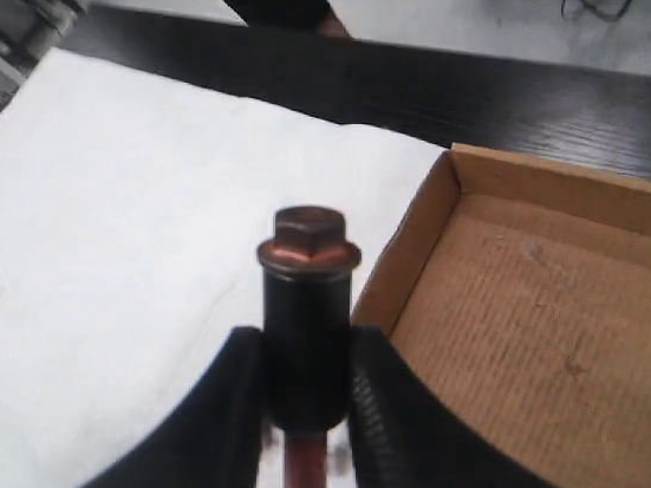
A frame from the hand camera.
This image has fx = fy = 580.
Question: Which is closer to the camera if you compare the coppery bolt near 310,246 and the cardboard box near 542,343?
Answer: coppery bolt

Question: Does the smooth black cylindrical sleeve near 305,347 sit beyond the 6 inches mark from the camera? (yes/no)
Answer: no

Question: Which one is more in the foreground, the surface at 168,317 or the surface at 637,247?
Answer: surface at 637,247

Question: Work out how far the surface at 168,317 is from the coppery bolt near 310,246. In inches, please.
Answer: 13.3

